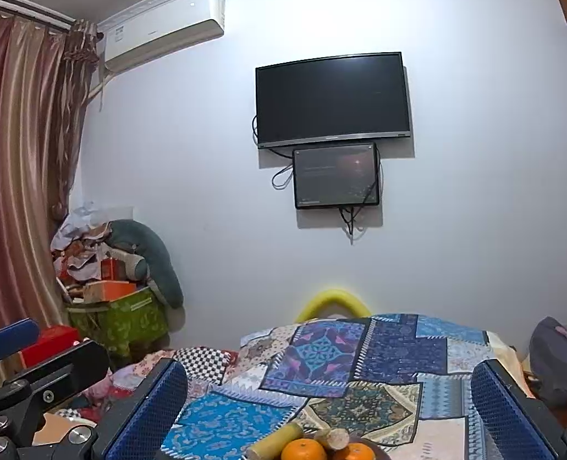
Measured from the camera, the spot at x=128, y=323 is 5.2 feet away.
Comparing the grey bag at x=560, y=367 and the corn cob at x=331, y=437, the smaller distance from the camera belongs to the corn cob.
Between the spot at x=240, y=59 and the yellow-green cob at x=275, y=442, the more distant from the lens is the spot at x=240, y=59.
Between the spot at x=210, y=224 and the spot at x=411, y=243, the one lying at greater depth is the spot at x=210, y=224.
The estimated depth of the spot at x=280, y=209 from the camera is 5.6 feet.
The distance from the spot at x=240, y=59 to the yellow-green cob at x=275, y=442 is 5.9 feet.
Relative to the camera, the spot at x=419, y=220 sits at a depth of 5.0 feet.
